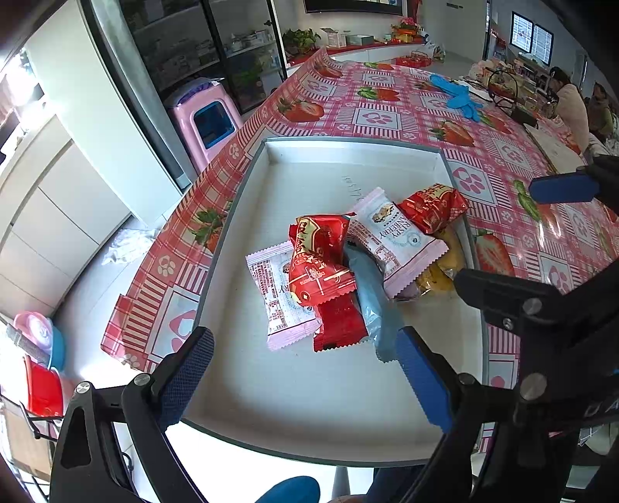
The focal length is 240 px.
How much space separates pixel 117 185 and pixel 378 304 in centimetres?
116.8

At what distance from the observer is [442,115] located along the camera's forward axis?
0.998 feet

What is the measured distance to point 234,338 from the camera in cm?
17.6

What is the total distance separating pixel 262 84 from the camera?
1.30 meters

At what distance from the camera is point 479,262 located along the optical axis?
181 mm

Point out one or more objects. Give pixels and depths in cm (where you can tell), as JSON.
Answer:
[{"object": "red packet", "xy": [318, 257], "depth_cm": 13.2}, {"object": "grey-blue packet", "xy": [373, 305], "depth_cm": 14.1}, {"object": "pink stool", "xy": [204, 115]}, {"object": "pink cranberry packet", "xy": [394, 236], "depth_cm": 15.6}, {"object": "white tray", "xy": [332, 391], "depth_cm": 15.0}]

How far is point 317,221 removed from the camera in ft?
0.46

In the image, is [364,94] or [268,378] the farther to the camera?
[364,94]

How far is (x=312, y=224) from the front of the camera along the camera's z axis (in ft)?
0.46

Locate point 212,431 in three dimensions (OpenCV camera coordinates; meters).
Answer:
(-0.059, 0.109, 0.118)

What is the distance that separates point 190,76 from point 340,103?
47.93 inches

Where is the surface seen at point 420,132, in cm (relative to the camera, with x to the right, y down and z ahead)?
(17.1, -19.3, 28.0)

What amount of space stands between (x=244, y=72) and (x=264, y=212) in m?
1.55

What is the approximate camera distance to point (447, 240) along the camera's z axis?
15.8 centimetres

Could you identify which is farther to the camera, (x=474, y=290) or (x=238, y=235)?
(x=238, y=235)

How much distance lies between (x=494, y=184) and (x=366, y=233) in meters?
0.23

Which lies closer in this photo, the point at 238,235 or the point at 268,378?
the point at 268,378

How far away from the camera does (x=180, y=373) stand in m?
0.07
